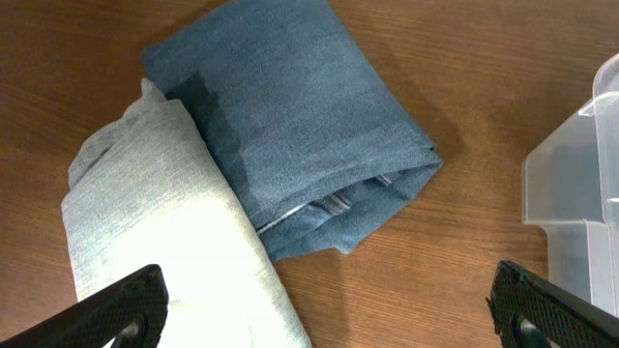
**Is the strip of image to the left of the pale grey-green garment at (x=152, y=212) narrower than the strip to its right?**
yes

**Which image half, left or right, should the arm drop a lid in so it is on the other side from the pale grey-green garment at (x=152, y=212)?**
right

